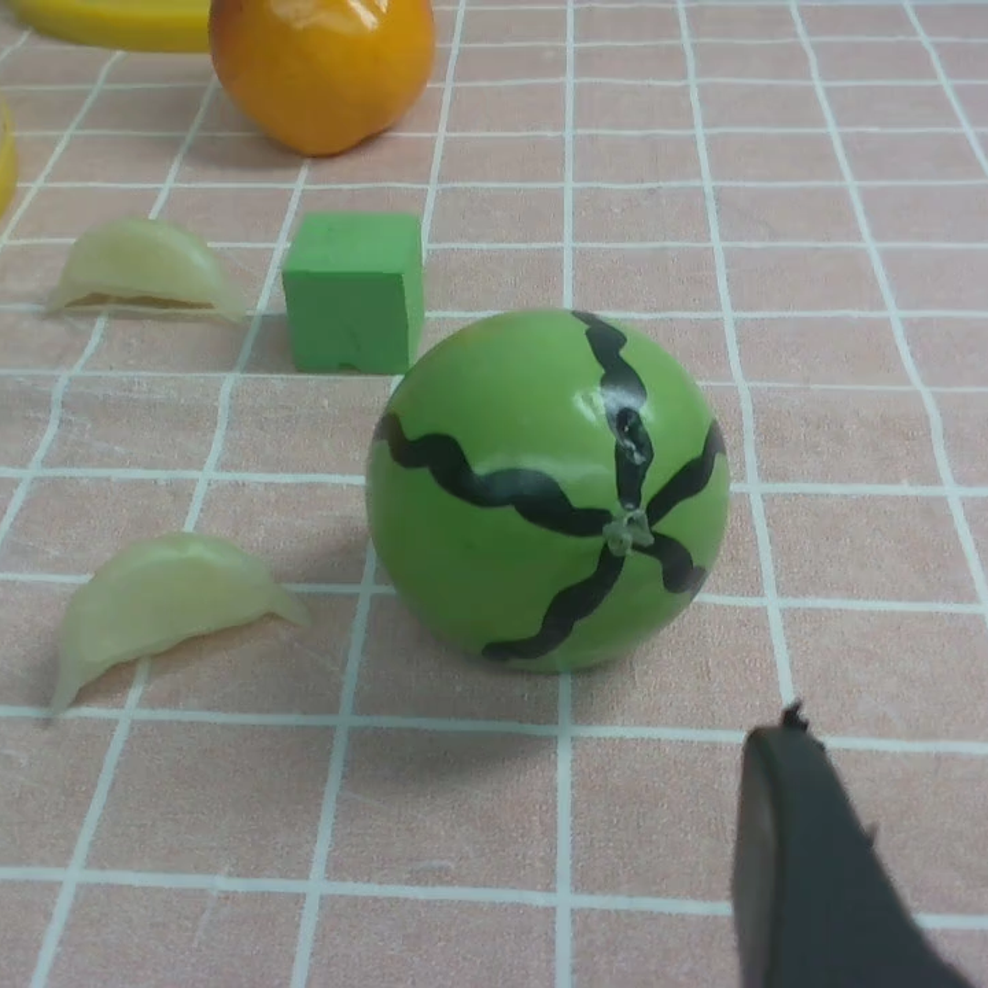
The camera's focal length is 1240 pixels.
To grasp the ball, what opening width is needed? Answer in cm. No need to be exact. Don't use digits.
seven centimetres

